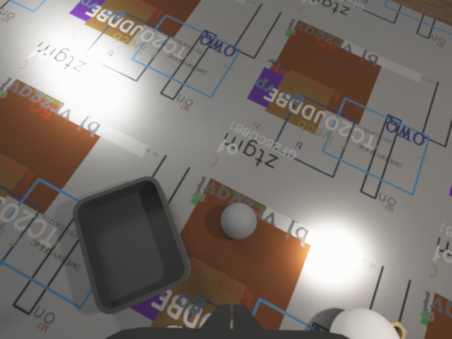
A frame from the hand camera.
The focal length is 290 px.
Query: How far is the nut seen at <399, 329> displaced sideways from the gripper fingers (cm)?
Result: 18.0 to the right
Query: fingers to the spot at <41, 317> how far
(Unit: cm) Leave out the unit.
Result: 26.3
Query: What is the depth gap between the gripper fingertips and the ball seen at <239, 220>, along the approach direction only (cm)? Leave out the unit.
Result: 16.3
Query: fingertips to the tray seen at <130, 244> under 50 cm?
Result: yes
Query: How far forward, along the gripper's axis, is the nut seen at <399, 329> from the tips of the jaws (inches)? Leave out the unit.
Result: 6.8
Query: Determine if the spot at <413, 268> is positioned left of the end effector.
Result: no
